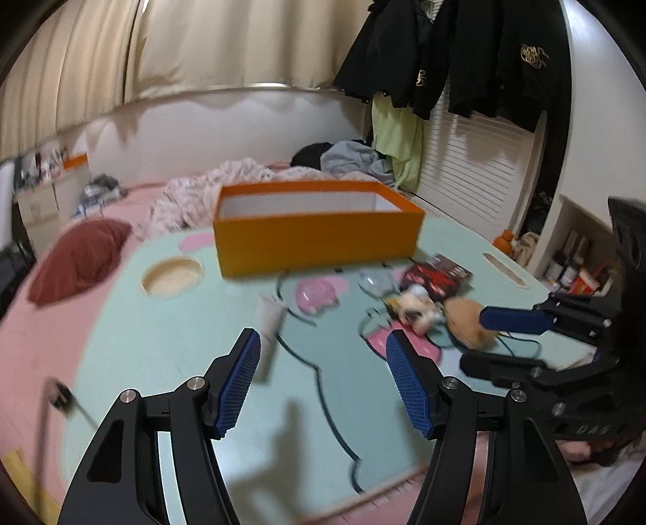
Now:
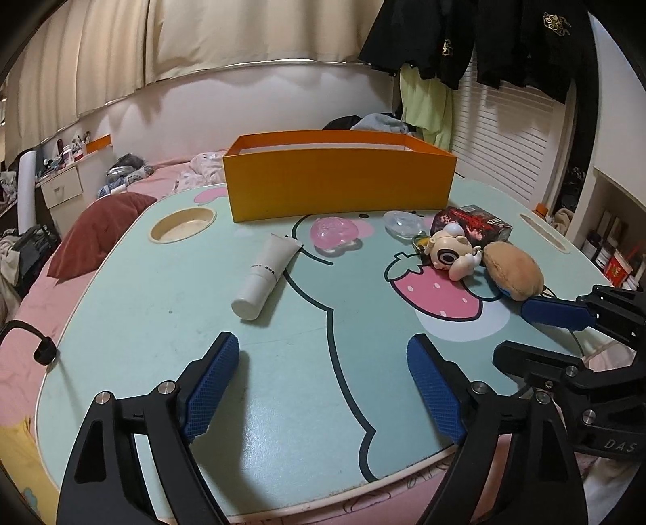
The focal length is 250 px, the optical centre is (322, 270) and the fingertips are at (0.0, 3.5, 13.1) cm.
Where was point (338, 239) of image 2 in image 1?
[319, 300]
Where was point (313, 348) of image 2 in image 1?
[305, 400]
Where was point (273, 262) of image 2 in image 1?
[266, 327]
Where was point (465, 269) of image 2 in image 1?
[428, 326]
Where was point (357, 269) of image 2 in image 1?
[336, 328]
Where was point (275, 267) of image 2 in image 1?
[268, 332]
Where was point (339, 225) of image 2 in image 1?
[320, 287]
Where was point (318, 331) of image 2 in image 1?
[309, 387]
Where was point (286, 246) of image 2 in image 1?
[275, 310]
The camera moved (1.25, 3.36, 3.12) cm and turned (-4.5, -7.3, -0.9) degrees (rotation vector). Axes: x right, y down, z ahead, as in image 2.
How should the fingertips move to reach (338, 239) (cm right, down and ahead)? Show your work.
Match in image 1: (319, 300)
Lens distortion: small
Without the rotation = (319, 300) rotated by (4.5, 7.3, 0.9) degrees = (351, 281)
Shift in y = 281 - 239 = 42 px
Pixels from centre = 281 - 270 = 11 px
Depth = (focal length * move down - pixels from centre * move ahead) / shift = (250 * 3.36 - 11 * 3.12) / 42 = (840 - 34.32) / 42 = 805.68 / 42 = 19.2 cm
Right of the camera = (x - centre x) * depth / focal length = (338 - 322) * 19.2 / 250 = 1.2 cm
Down from the camera = (y - centre y) * depth / focal length = (239 - 270) * 19.2 / 250 = -2.4 cm
From the fingertips = (right, down, depth) - fingertips = (1.2, -2.4, 19.2) - (0.0, 3.5, 13.1) = (1.2, -5.9, 6.1) cm
Would closing now pinch that exact spot? no
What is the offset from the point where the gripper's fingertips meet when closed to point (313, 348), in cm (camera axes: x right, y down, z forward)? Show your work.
Match in image 1: (305, 400)
Lens distortion: too large to triangulate
Depth: about 12.3 cm
Right of the camera = (x - centre x) * depth / focal length = (313 - 322) * 12.3 / 250 = -0.4 cm
Down from the camera = (y - centre y) * depth / focal length = (348 - 270) * 12.3 / 250 = 3.8 cm
From the fingertips = (right, down, depth) - fingertips = (-0.4, 3.8, 12.3) - (0.0, 3.5, 13.1) = (-0.4, 0.3, -0.8) cm
Would closing now pinch that exact spot? yes
